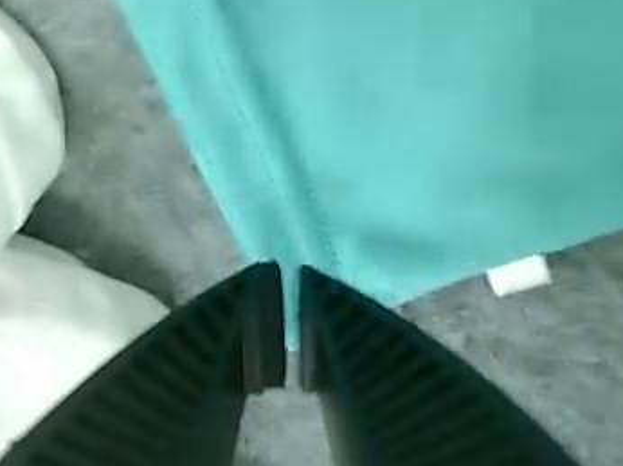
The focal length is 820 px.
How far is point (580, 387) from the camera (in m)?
0.206
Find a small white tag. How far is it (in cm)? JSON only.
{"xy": [517, 276], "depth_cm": 19.0}
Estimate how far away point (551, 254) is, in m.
0.188
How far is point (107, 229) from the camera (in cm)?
18.8
